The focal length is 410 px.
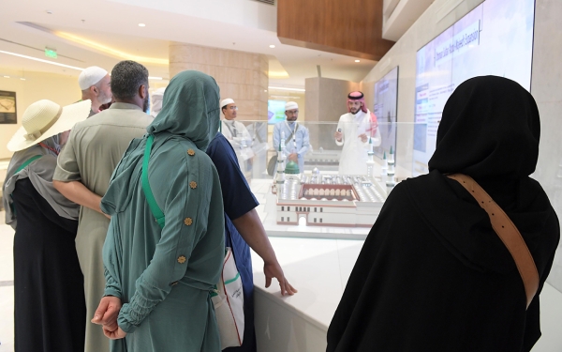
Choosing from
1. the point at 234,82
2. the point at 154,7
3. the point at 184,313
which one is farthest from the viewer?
the point at 234,82

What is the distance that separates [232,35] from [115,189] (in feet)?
25.9

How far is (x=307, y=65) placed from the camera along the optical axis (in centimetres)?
1220

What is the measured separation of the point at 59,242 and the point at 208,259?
1.09 metres

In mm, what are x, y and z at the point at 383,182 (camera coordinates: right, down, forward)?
(806, 52, 3230)

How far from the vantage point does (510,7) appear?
284 centimetres

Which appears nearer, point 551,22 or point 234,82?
point 551,22

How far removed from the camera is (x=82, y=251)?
1.80 meters

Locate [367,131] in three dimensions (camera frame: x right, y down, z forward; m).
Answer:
(0.71, -0.36, 3.39)

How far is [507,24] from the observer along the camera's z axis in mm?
2902

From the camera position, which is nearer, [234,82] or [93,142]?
[93,142]

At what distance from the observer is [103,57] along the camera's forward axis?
11289mm

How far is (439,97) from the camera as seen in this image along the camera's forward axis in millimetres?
4551

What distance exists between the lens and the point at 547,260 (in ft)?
2.87

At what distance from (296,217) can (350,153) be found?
1003 millimetres

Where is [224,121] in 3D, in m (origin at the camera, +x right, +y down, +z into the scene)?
(-0.49, -0.47, 3.57)

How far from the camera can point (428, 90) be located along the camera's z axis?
5098 millimetres

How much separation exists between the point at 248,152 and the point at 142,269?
253cm

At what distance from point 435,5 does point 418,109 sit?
139 cm

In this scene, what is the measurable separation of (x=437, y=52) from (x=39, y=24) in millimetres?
7294

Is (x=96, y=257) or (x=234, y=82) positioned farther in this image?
(x=234, y=82)

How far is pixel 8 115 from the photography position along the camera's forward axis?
45.9 feet

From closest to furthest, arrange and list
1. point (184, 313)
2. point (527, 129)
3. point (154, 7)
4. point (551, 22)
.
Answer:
point (527, 129), point (184, 313), point (551, 22), point (154, 7)
